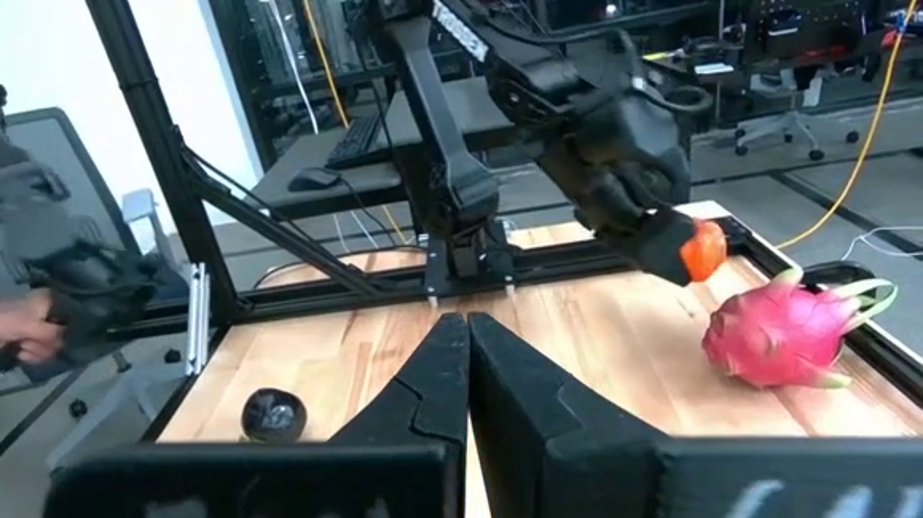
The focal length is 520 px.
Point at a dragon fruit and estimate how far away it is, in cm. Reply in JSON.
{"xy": [780, 324], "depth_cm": 43.6}
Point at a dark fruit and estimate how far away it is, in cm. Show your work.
Location: (273, 408)
Edges: (241, 415), (306, 415)
Span in pixels = 306 - 241 = 65 px
Physical span ~ 6.2 cm
Distance from the camera = focal length * physical span / span in pixels = 520 * 6.2 / 65 = 49.6 cm
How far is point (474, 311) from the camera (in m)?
0.676
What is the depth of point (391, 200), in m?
1.074
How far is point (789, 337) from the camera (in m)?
0.432
